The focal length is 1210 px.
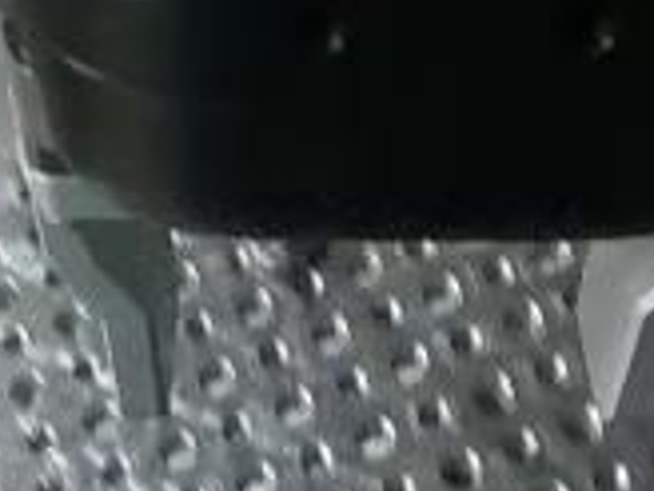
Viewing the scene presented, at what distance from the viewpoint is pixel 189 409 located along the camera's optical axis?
0.900ft

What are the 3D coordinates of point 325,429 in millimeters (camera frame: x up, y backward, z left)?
(-41, -269, 0)

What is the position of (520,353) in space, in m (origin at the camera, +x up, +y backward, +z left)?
(-0.024, -0.274, -0.044)

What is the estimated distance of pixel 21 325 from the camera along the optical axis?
0.291 meters

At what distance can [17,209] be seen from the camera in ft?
1.021

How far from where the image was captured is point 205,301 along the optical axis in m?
0.290

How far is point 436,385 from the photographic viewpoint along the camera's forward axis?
27.2cm

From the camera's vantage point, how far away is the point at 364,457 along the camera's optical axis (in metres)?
0.264

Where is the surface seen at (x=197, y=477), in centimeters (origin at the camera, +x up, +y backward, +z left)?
(-5.1, -26.5, 2.9)

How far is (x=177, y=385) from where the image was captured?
27.8cm

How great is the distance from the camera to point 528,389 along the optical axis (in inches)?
10.62

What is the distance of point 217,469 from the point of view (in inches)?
10.44
